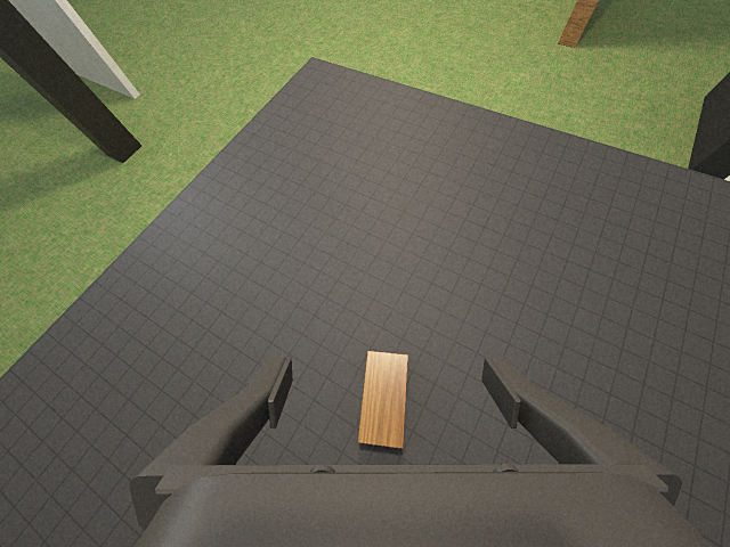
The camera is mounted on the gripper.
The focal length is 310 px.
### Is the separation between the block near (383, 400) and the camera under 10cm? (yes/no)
No.

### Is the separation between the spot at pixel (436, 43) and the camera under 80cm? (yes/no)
No.

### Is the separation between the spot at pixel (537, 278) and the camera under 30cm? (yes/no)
No.

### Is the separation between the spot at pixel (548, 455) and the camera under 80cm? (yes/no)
Yes.

